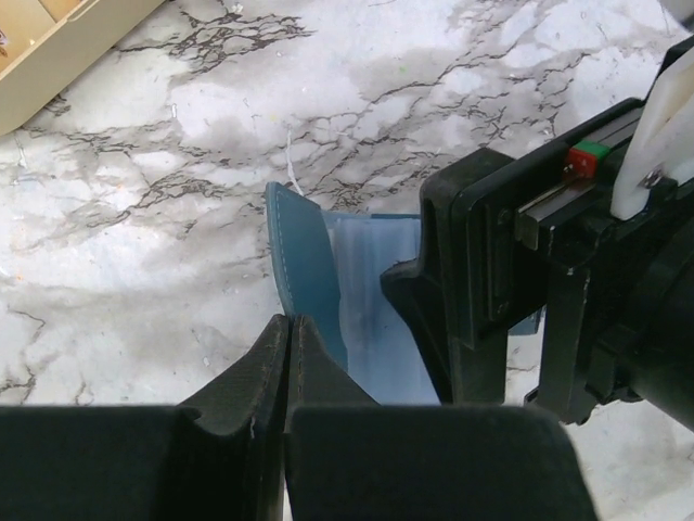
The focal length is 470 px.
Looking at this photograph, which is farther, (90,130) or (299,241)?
(90,130)

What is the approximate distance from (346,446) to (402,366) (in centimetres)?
21.7

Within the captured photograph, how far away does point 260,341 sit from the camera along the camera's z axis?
0.116 meters

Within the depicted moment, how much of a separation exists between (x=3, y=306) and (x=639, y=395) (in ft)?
0.837

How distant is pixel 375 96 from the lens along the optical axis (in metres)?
0.242

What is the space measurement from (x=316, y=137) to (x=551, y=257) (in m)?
0.157

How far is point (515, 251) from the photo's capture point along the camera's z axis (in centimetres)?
11.9

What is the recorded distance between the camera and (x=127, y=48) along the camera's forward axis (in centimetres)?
21.9

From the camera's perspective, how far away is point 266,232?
23.4 cm

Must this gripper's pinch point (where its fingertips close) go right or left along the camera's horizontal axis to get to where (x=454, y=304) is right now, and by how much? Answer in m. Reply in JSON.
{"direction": "right", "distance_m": 0.046}

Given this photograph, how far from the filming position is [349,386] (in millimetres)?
88

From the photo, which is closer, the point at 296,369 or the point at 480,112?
the point at 296,369

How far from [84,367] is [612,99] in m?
0.311

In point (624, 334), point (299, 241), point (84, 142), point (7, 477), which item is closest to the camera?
point (7, 477)

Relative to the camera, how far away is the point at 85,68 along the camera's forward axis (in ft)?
0.686

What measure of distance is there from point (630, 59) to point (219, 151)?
230mm

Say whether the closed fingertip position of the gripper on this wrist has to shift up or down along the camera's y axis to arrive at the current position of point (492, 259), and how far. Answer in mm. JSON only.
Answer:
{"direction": "up", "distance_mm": 21}

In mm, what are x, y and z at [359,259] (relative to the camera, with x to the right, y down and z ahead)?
(6, 0, 228)

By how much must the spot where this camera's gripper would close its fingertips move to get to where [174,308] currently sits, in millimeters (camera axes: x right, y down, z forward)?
(-68, 3, 78)

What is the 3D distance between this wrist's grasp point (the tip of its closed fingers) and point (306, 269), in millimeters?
19

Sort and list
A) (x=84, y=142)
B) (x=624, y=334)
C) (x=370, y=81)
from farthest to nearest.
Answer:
1. (x=370, y=81)
2. (x=84, y=142)
3. (x=624, y=334)

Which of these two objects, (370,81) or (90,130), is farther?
(370,81)

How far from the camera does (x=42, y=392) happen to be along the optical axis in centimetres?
21.5

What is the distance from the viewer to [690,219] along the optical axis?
4.55 inches

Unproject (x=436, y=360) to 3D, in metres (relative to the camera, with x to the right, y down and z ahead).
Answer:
(0.035, 0.040, 0.189)

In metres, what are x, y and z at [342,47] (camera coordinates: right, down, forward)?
(-0.003, -0.108, 0.238)

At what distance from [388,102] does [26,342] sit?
8.45 inches
